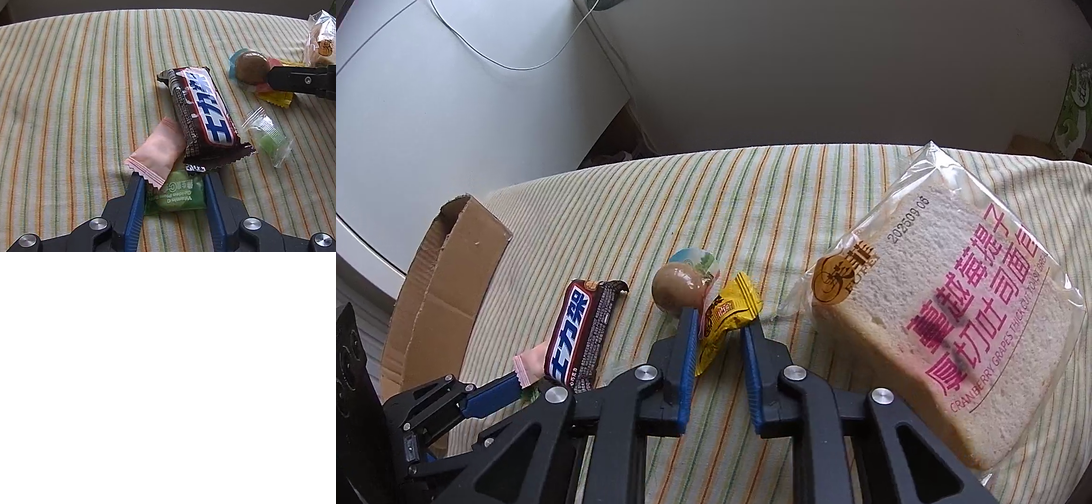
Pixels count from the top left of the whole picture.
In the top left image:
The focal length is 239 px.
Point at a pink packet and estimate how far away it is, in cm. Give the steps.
Location: (158, 153)
Opposite edges: (146, 139), (175, 162)
Size in the image = sqrt((175 - 146)^2 + (162 - 139)^2) = 37 px
Physical size: about 2.1 cm
Distance = focal length * physical size / size in the image = 239 * 2.1 / 37 = 13.6 cm
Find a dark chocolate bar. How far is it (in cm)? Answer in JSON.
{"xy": [203, 111], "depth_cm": 13.3}
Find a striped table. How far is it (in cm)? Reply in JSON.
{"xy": [64, 92], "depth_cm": 15.1}
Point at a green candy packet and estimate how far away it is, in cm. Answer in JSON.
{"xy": [176, 196], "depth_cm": 11.7}
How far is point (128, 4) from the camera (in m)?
0.60
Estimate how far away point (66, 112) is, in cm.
14.2
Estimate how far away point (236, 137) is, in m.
0.13
